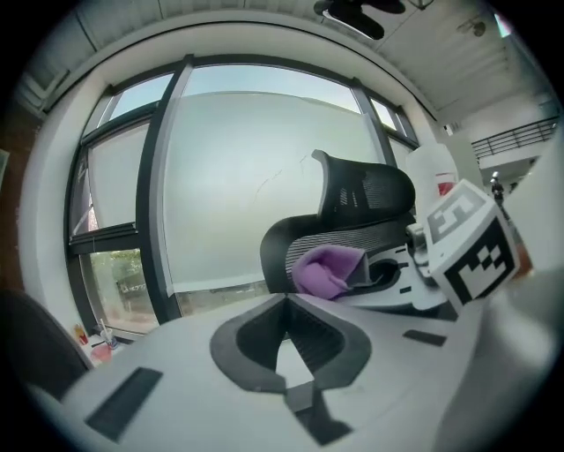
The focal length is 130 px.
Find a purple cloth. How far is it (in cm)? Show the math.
Pixel: (320, 274)
Endpoints: (293, 265), (350, 275)
Apparent size = sqrt((350 - 293)**2 + (275 - 265)**2) = 58 px
Real size ~ 7.8 cm
Depth = focal length * real size / apparent size = 130 * 7.8 / 58 = 17.5 cm
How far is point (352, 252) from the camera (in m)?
0.160
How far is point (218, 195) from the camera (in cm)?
65.1
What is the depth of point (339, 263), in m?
0.166
